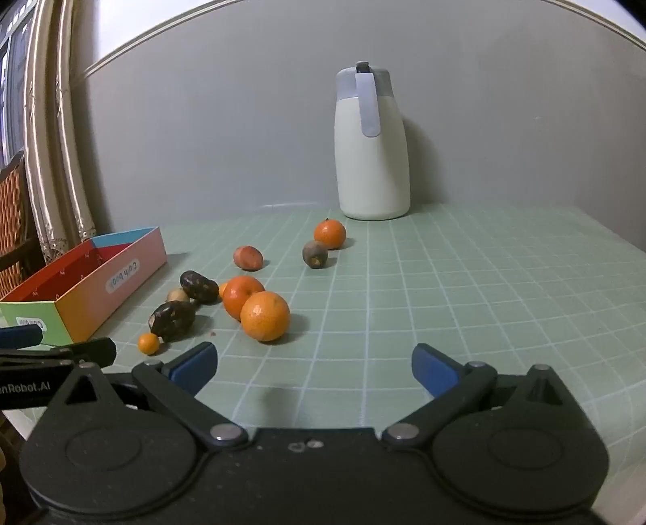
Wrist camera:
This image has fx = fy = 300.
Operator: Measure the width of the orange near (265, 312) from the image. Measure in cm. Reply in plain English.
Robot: Probably around 3.8 centimeters.
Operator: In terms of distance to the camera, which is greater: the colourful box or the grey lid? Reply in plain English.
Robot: It's the grey lid.
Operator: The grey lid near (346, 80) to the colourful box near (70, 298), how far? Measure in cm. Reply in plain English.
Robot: About 48.7 centimeters apart.
